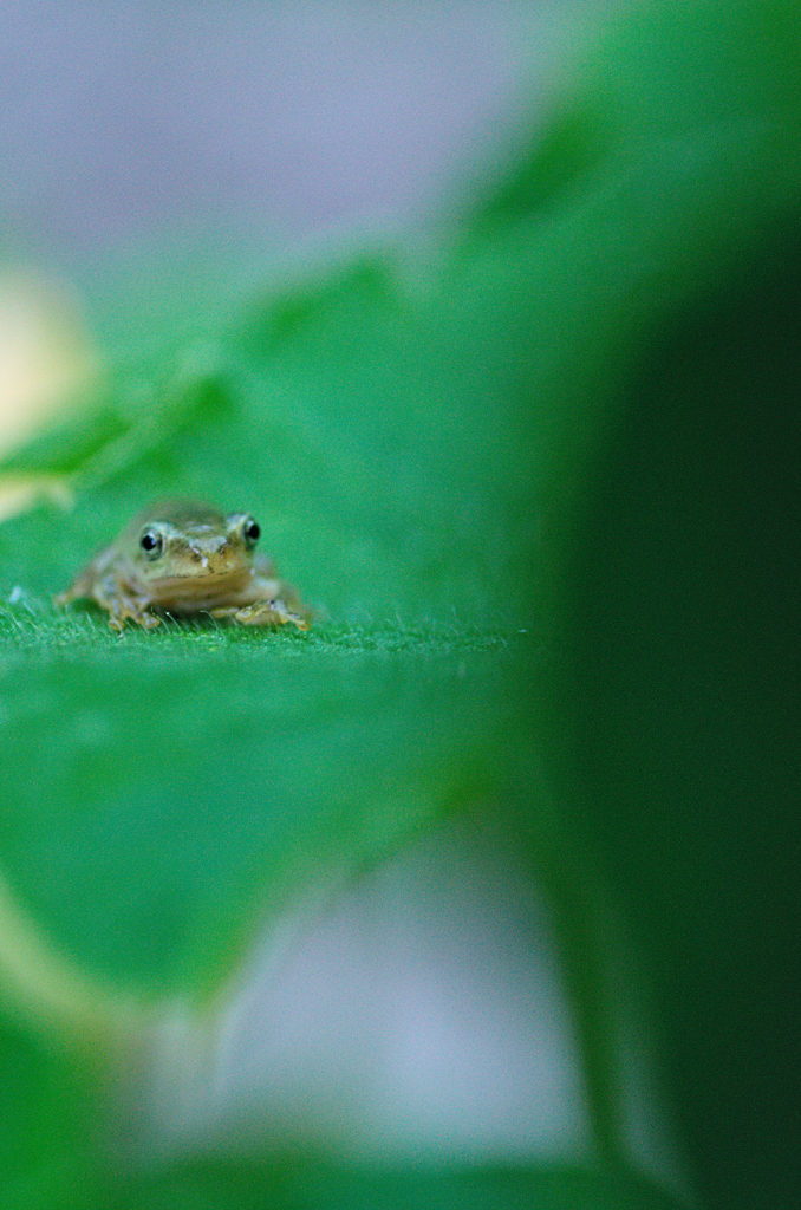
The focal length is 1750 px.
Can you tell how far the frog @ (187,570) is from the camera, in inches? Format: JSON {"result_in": 4.3}
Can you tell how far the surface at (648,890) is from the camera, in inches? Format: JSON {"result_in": 2.8}
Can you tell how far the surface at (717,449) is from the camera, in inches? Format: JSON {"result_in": 2.9}
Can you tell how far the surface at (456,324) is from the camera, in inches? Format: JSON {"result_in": 5.2}
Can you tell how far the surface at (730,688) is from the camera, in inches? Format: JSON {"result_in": 2.7}
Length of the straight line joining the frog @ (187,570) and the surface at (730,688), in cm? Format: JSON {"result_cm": 4.9}
